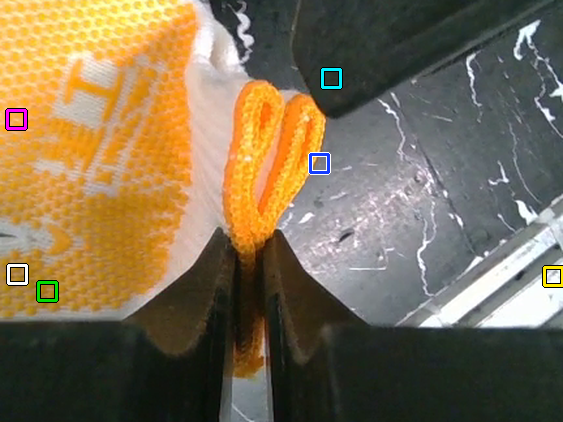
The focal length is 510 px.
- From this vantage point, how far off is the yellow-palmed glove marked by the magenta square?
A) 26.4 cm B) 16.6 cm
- B)
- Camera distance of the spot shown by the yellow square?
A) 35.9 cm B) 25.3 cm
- B)
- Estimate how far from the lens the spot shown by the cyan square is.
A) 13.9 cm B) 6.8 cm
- B)
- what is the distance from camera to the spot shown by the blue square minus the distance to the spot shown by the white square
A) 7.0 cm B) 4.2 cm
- B)
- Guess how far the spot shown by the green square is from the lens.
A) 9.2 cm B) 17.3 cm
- B)
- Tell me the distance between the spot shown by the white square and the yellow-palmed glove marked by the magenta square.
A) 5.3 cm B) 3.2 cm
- A)
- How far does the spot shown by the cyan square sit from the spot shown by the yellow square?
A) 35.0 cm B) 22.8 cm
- B)
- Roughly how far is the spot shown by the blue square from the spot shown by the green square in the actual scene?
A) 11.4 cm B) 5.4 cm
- A)
